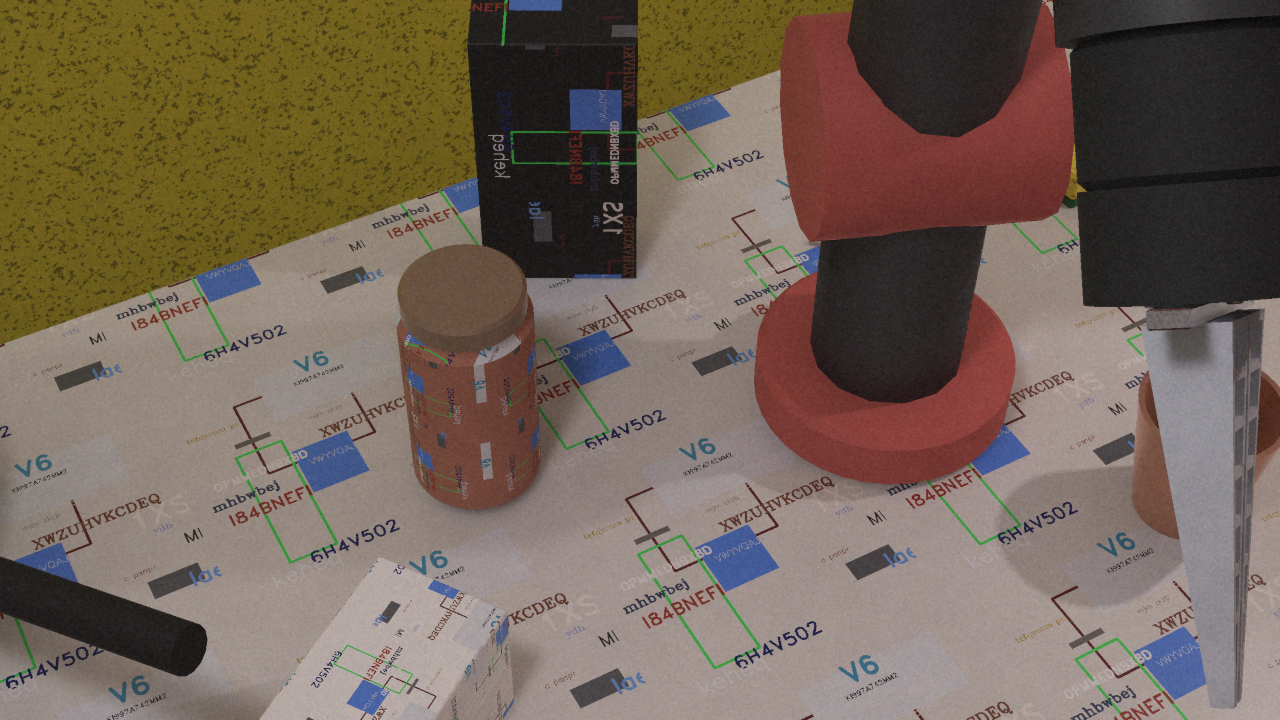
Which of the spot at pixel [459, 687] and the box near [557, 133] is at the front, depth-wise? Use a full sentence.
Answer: Between the spot at pixel [459, 687] and the box near [557, 133], the one that comes first in depth is the spot at pixel [459, 687].
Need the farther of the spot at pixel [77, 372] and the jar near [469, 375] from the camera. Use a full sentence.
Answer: Looking at the spot at pixel [77, 372] and the jar near [469, 375], the one further back is the spot at pixel [77, 372].
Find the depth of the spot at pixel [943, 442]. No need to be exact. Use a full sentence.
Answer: In this image, the depth of the spot at pixel [943, 442] is roughly 97 centimetres.
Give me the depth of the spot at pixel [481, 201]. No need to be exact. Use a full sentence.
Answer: Seen from the camera, the spot at pixel [481, 201] lies at a depth of 105 centimetres.
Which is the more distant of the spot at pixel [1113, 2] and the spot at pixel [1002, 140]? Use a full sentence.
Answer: Looking at the spot at pixel [1113, 2] and the spot at pixel [1002, 140], the one further back is the spot at pixel [1002, 140].
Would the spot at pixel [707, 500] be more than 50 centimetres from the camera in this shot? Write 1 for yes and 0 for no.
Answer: 1
